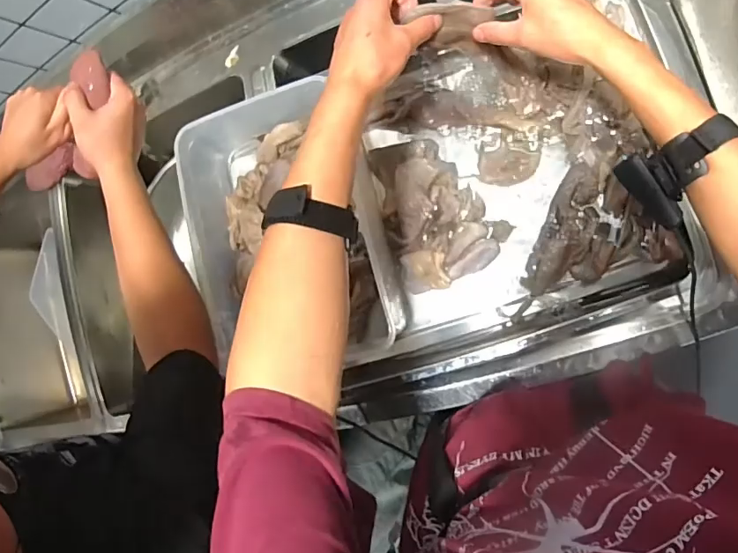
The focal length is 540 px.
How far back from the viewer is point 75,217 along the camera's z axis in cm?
90.1

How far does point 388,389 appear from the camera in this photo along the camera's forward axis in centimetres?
66.1

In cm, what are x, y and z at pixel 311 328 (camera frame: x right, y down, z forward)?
(-3.9, 3.5, 36.3)

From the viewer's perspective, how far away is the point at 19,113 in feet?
1.71

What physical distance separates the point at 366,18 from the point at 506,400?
380 millimetres

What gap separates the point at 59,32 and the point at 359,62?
22.27 inches

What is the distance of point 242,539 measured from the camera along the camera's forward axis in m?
0.28

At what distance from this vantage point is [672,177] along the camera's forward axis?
0.37 metres

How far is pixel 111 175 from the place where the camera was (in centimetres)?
55.9

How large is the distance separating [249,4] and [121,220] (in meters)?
0.39

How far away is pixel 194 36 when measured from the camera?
70.9 centimetres

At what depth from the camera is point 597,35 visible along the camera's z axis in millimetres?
361

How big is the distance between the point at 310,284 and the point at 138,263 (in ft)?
0.97

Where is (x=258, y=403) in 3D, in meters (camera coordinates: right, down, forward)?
(-0.070, 0.079, 0.329)

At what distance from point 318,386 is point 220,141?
475 millimetres

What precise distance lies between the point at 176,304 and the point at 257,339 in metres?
0.26

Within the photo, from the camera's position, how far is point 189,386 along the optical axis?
497 mm

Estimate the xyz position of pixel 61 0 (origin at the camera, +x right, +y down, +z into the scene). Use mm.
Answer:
(-439, -351, 583)
